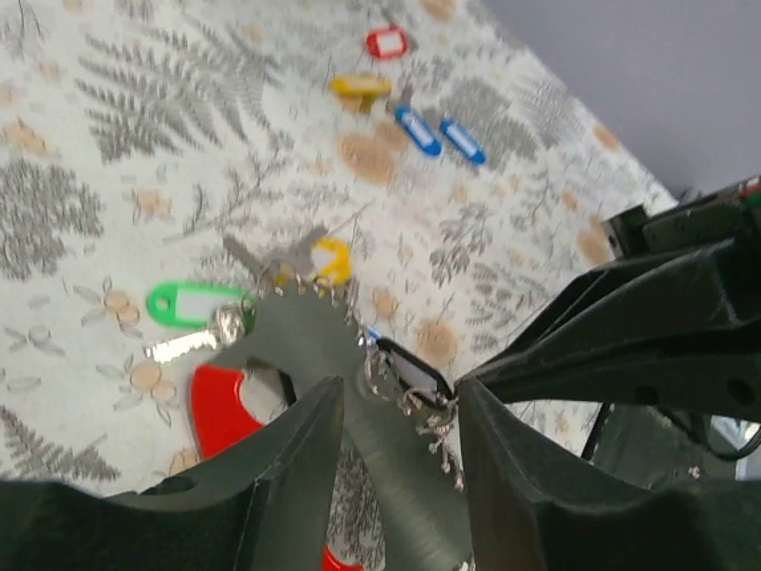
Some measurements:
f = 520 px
the red plastic grip at pixel [223, 422] lateral offset from the gripper axis: 7 centimeters left
gripper approach offset of the red plastic grip at pixel [223, 422]: 2 centimeters
the blue-tagged key at pixel [453, 130] offset from the gripper tips along pointing direction: 31 centimeters
the blue-tagged key at pixel [453, 130] left or right of hand: right
